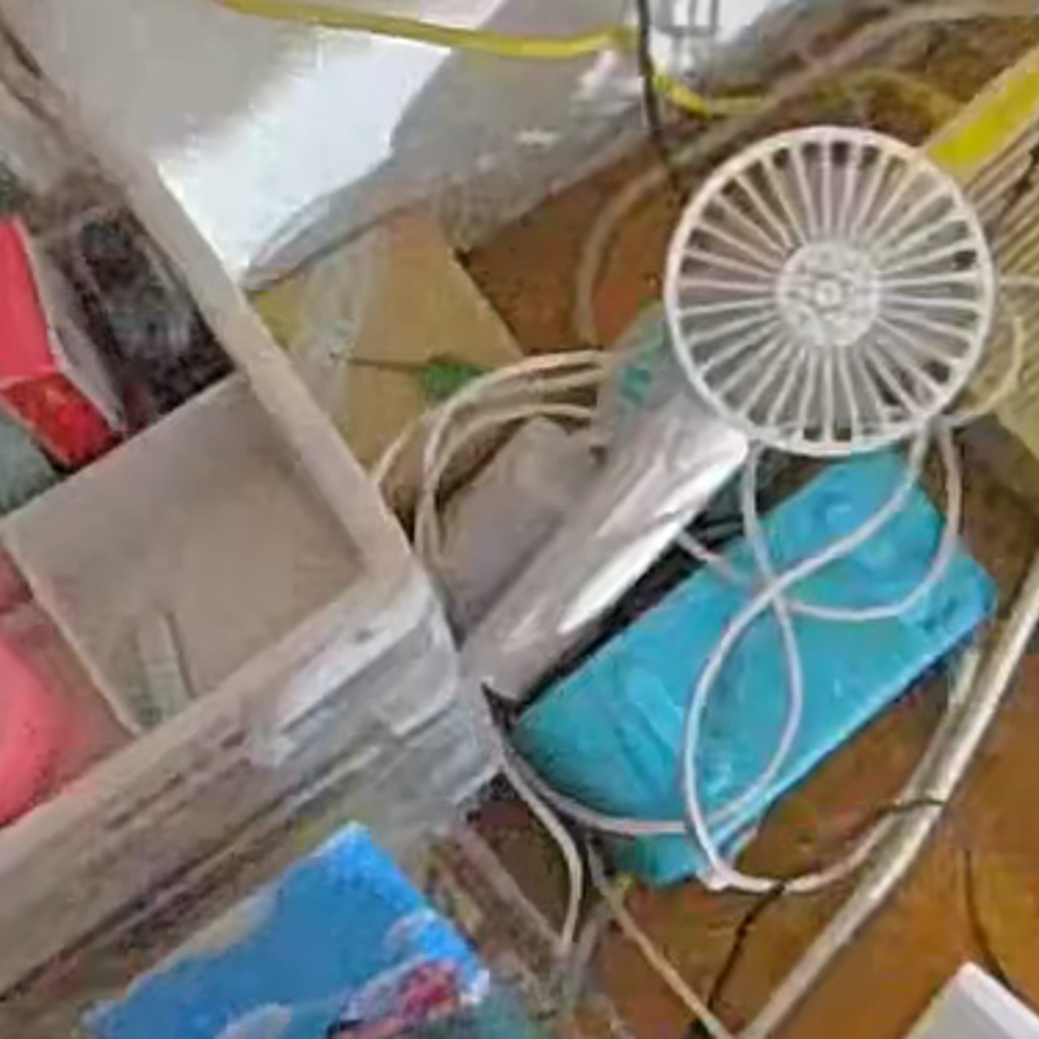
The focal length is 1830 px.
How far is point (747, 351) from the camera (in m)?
0.531
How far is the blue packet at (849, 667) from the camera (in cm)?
55.7
